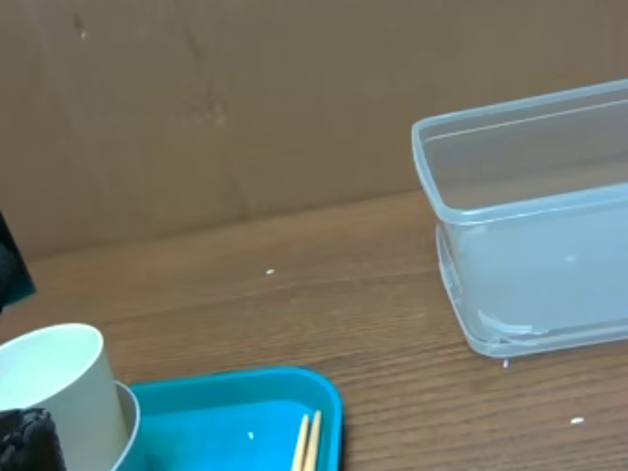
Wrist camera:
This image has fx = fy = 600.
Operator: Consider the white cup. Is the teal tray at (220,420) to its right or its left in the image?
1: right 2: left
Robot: 1
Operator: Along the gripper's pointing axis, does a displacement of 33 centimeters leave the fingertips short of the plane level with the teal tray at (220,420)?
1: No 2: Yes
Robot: 1
